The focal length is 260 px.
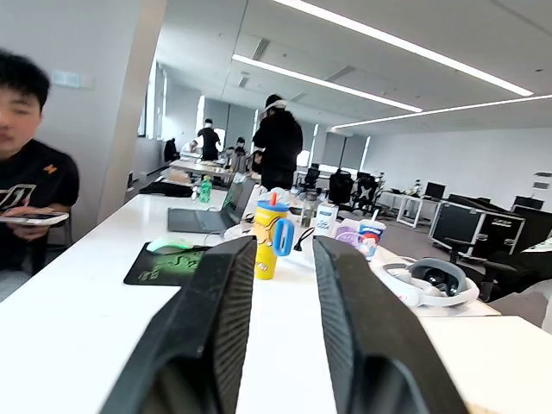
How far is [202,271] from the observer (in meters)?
0.068

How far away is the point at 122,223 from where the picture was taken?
3.094ft

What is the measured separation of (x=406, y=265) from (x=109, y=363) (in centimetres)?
80.6

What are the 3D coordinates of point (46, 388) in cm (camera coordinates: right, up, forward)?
(-29.0, -20.0, 31.6)

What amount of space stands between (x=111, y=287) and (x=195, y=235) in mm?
409

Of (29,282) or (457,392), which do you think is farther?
(29,282)

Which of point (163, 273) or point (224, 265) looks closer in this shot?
point (224, 265)

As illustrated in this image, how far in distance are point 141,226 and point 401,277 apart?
0.893 metres

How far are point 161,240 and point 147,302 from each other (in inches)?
11.11

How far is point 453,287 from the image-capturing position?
29.72 inches

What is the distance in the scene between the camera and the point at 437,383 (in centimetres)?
4.7

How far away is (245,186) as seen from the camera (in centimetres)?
110.0

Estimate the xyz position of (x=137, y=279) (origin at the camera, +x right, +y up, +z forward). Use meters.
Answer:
(-0.330, -0.123, 0.599)

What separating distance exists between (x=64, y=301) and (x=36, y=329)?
0.083 m

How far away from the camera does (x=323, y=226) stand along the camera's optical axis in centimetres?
113.2

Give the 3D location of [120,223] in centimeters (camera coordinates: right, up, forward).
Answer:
(-58.0, 0.8, 94.1)

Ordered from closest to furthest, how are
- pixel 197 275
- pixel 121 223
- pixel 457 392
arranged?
pixel 457 392
pixel 197 275
pixel 121 223

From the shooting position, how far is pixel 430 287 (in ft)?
2.394

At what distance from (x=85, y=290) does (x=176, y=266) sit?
20.4cm

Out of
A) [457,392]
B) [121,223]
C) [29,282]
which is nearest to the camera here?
[457,392]

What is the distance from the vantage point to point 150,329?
0.191 feet

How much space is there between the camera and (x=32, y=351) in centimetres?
36.3

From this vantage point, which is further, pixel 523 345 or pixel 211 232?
pixel 211 232
